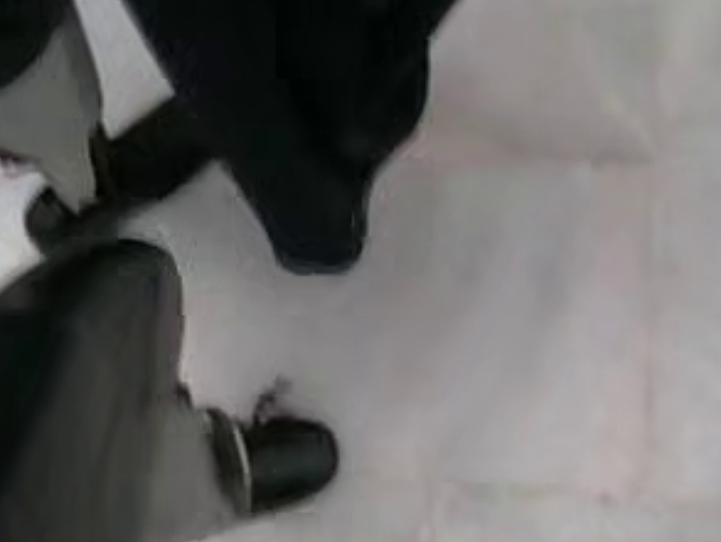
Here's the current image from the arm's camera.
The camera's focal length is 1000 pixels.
[request] Please report the distance between the lens and pixel (594, 11).
A: 845 millimeters
B: 1546 millimeters
[reply] A
[request] Find the distance between pixel (345, 358) and the camera.
A: 1734 millimeters
B: 798 millimeters
[reply] B
[request] Distance between pixel (638, 136) and pixel (650, 503) please
A: 296 millimeters
B: 101 millimeters
C: 505 millimeters
D: 173 millimeters
[reply] A
[request] What's the z-distance of pixel (638, 136) from the camera?
A: 2624 millimeters
B: 1773 millimeters
C: 809 millimeters
D: 1198 millimeters
[reply] C
[request] what is distance between pixel (675, 523) and pixel (345, 358)
A: 148 millimeters
B: 283 millimeters
[reply] B
[request] depth from camera for pixel (650, 503)
A: 738 millimeters
B: 1202 millimeters
C: 1956 millimeters
[reply] A
[request] Is pixel (655, 429) in excess of 1000 millimeters from the lens?
A: Yes
B: No
[reply] B
[request] Quick one: depth of pixel (537, 373)?
A: 774 millimeters
B: 3528 millimeters
C: 1283 millimeters
D: 2127 millimeters
[reply] A
